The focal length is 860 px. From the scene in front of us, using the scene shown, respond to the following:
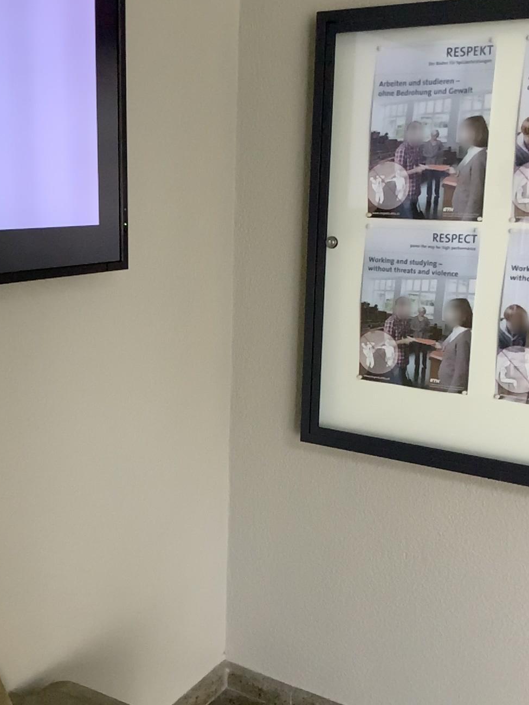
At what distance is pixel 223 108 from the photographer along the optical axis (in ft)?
7.74

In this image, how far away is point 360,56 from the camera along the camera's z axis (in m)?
2.18

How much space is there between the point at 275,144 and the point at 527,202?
2.29 feet

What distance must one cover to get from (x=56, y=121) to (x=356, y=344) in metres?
1.01

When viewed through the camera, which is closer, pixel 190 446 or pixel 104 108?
pixel 104 108

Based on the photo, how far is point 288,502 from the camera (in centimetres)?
254

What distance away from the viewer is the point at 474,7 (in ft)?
6.63

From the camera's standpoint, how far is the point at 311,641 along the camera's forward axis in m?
2.58

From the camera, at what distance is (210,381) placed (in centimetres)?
249

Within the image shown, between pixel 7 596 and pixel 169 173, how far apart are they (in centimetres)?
110

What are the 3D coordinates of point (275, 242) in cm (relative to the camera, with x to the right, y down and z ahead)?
(3, -31, 242)

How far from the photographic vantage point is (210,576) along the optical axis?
8.59ft

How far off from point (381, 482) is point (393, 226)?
69 centimetres

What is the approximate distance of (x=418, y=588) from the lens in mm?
2374

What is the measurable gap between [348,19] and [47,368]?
1.12 meters

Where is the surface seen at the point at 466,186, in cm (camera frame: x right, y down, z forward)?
(49, -40, 212)

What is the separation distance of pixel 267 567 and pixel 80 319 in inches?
42.1

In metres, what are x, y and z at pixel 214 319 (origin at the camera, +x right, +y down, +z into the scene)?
(-0.14, -0.09, 2.47)

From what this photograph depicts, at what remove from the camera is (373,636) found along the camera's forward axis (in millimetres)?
2470
